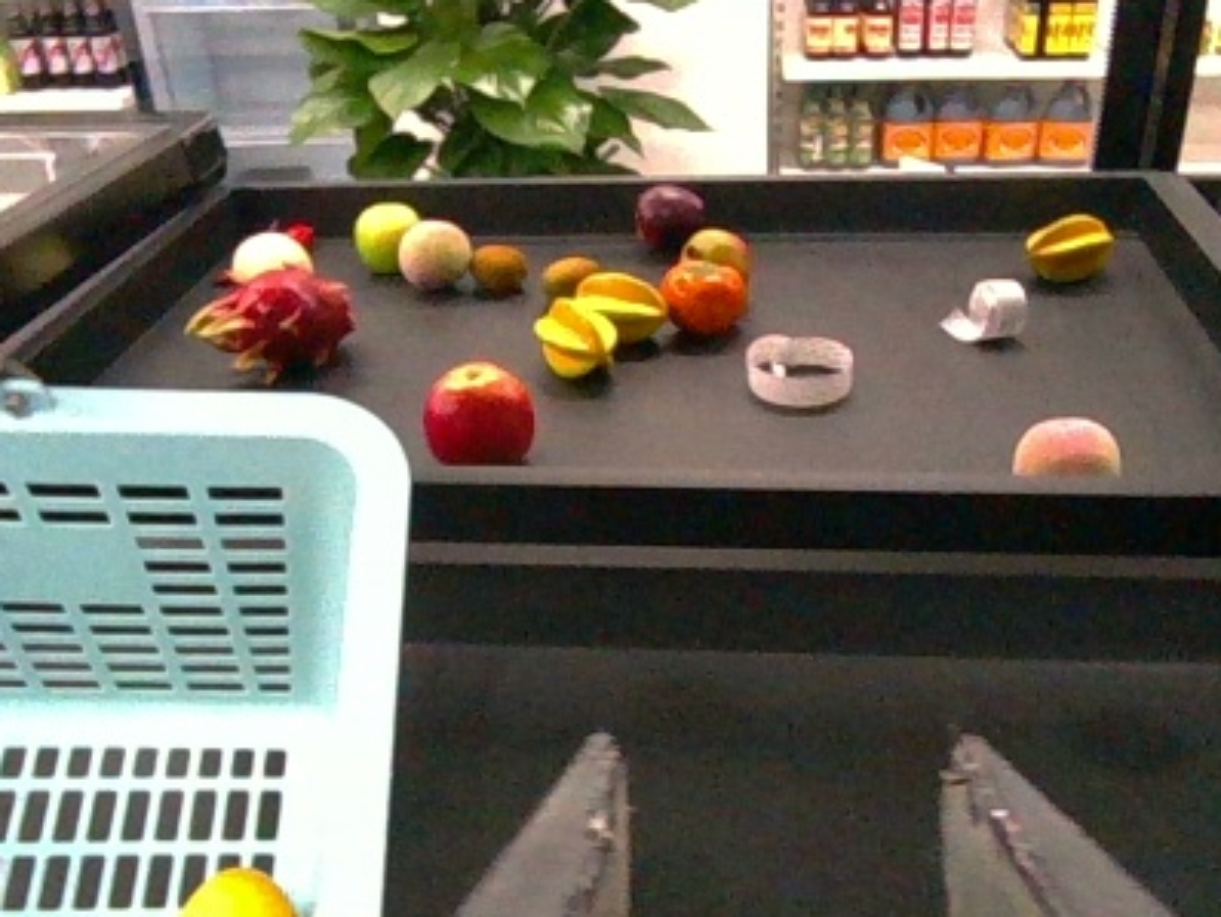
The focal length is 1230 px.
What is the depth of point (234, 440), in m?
0.399
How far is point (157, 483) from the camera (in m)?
0.411
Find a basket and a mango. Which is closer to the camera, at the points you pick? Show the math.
Basket: pixel (32, 660), depth ~ 48.9 cm
Mango: pixel (1069, 249), depth ~ 131.8 cm
Compare the depths: 48.9 < 131.8
Answer: basket
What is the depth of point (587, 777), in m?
0.094
